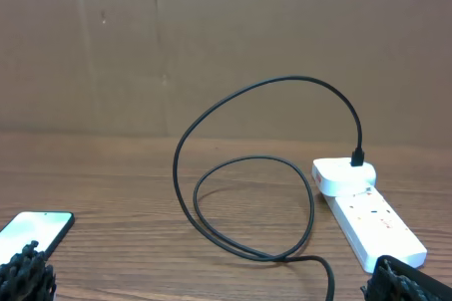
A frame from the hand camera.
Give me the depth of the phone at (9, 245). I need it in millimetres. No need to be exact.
~359 mm
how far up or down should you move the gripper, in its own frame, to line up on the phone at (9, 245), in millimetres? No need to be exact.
173 mm down
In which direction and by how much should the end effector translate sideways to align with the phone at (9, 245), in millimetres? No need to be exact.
232 mm left
